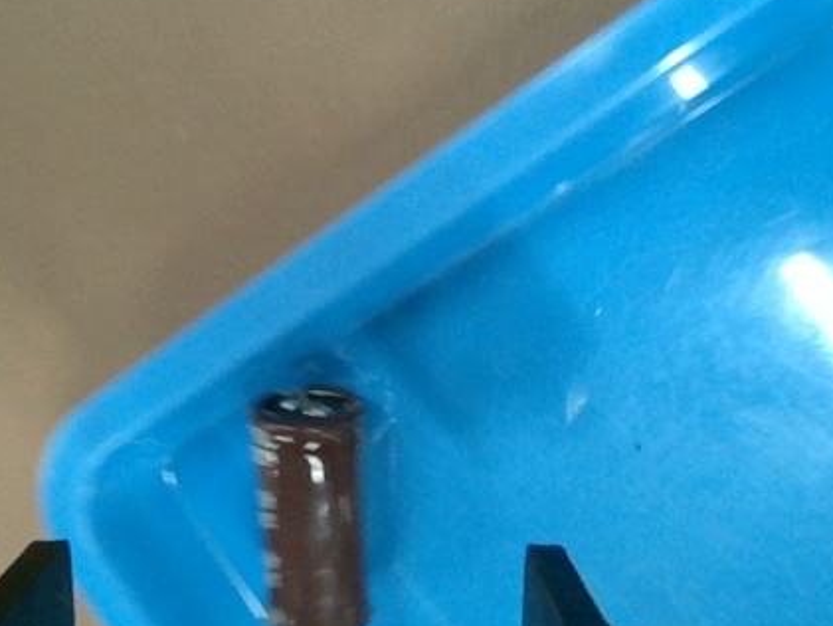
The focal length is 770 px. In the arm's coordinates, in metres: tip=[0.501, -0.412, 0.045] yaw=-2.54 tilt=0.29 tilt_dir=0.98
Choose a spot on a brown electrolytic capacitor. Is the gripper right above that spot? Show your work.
Brown electrolytic capacitor: at (311, 516)
Spot straight below the gripper: (326, 538)
Offset right in the picture: about -0.003 m
Offset up in the picture: about 0.006 m
Picture right, in the arm's axes = (cos(yaw), sin(yaw)) = (cos(-2.54), sin(-2.54)) = (-0.824, -0.566)
Picture up, in the arm's axes = (-sin(yaw), cos(yaw)) = (0.566, -0.824)
Move = offset right * picture right + offset up * picture up = -0.003 * (-0.824, -0.566) + 0.006 * (0.566, -0.824) = (0.006, -0.003) m
Target = tip + move = (0.501, -0.412) + (0.006, -0.003) = (0.507, -0.415) m
Length of the move = sqrt(0.006^2 + (-0.003)^2) = 0.007 m
Lined up (within 0.02 m)? 0.007 < 0.02, so yes
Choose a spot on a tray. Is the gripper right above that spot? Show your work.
Tray: at (657, 325)
Spot straight below the gripper: (326, 538)
Offset right in the picture: about 0.075 m
Offset up in the picture: about 0.049 m
Picture right, in the arm's axes = (cos(yaw), sin(yaw)) = (cos(-2.54), sin(-2.54)) = (-0.824, -0.566)
Picture up, in the arm's axes = (-sin(yaw), cos(yaw)) = (0.566, -0.824)
Move = offset right * picture right + offset up * picture up = 0.075 * (-0.824, -0.566) + 0.049 * (0.566, -0.824) = (-0.034, -0.083) m
Target = tip + move = (0.501, -0.412) + (-0.034, -0.083) = (0.467, -0.495) m
Length of the move = sqrt((-0.034)^2 + (-0.083)^2) = 0.090 m
Lined up (within 0.02 m)? 0.090 >= 0.02, so no
